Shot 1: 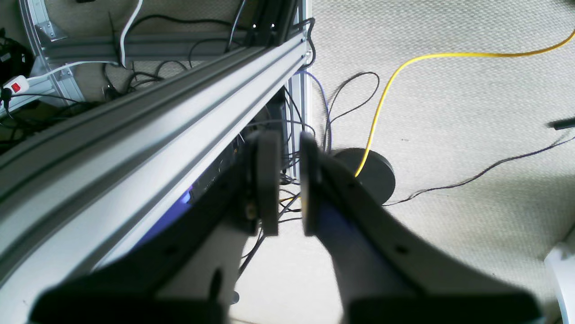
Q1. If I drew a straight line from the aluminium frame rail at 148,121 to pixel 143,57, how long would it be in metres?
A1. 0.633m

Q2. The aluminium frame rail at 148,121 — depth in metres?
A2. 0.150m

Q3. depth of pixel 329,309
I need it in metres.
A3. 1.224m

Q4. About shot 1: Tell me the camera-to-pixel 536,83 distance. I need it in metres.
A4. 0.506m

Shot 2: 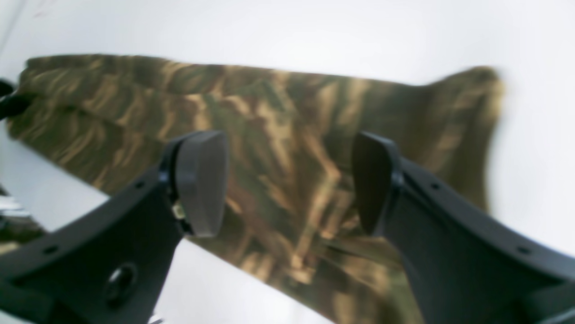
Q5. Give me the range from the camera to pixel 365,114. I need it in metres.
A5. 0.235m

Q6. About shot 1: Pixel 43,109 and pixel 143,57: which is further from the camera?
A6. pixel 43,109

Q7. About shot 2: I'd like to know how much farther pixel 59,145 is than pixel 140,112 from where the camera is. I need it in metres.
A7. 0.051m

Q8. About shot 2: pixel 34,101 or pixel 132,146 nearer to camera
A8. pixel 132,146

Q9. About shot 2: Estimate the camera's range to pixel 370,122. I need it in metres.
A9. 0.233m

